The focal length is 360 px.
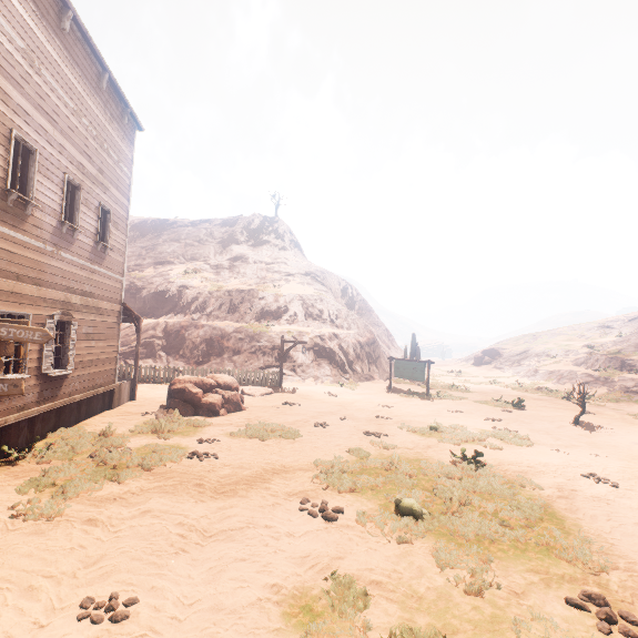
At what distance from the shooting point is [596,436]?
1365 centimetres

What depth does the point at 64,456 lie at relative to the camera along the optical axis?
7.85 metres

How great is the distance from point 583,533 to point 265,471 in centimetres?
606

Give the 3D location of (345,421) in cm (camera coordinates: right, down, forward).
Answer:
(98, 389, 1347)

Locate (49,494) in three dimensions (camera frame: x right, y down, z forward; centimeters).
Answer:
(-485, 315, 618)

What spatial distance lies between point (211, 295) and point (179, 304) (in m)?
2.87

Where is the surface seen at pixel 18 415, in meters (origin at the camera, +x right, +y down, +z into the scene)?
(-6.83, 2.19, 7.81)

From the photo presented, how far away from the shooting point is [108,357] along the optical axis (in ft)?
41.0

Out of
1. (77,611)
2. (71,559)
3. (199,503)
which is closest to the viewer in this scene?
(77,611)

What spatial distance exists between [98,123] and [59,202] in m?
3.52

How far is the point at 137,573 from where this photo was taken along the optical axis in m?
4.51

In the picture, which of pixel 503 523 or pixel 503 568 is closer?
pixel 503 568

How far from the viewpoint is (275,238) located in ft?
164

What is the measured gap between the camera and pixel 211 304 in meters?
29.5

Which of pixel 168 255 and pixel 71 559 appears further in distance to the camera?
pixel 168 255

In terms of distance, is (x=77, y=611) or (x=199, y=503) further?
(x=199, y=503)

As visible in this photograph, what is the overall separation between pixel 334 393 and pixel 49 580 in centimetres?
1634

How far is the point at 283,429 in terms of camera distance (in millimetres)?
11415

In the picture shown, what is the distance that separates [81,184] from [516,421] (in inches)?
729

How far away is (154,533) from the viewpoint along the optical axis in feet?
17.5

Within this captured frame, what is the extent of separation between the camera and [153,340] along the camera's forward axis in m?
23.4

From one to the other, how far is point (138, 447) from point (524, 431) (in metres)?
13.5

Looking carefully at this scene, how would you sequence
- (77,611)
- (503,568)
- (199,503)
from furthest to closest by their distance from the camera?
1. (199,503)
2. (503,568)
3. (77,611)
